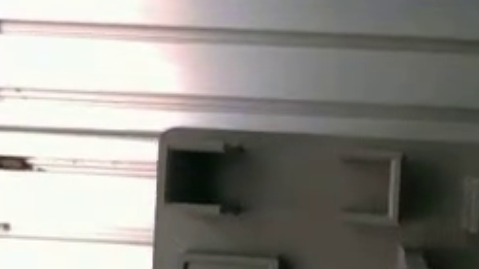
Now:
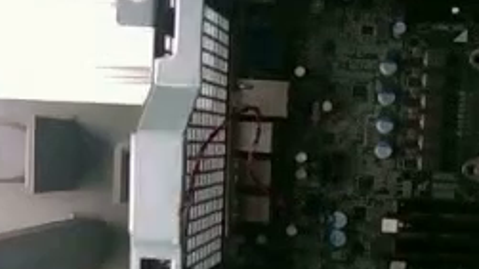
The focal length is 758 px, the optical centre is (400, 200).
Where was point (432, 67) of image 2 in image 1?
out of view
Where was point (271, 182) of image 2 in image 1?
out of view
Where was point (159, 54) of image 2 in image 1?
out of view
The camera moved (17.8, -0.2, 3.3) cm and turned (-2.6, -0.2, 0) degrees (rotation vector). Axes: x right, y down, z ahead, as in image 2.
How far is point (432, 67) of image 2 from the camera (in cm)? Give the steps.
Match in image 1: out of view, so can't triangulate
Depth ≈ 37.4 cm
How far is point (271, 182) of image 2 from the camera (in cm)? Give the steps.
Match in image 1: out of view, so can't triangulate
Depth ≈ 37.6 cm
